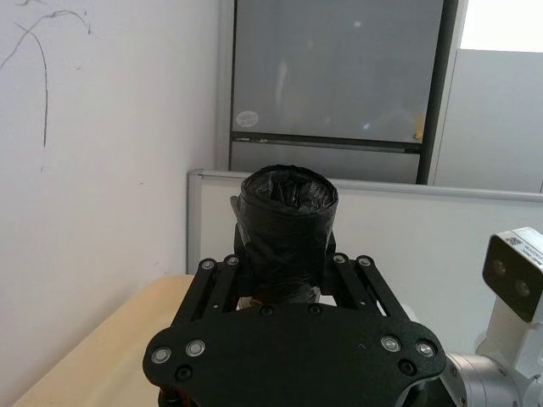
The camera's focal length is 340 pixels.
ok so pixel (160, 74) and pixel (523, 188), which one is further away from the camera in this shot
A) pixel (160, 74)
B) pixel (523, 188)
B

What is the distance between the camera and pixel (164, 231)?
A) 0.27 meters
B) 1.24 meters
C) 0.75 meters
D) 0.45 meters
C

For this image, is pixel (275, 148) less than 2 meters away from the camera?
A) No
B) Yes
B

How far back from the lens is pixel (344, 155)?
A) 0.35 meters
B) 0.52 meters
C) 0.76 meters
D) 1.12 meters
D

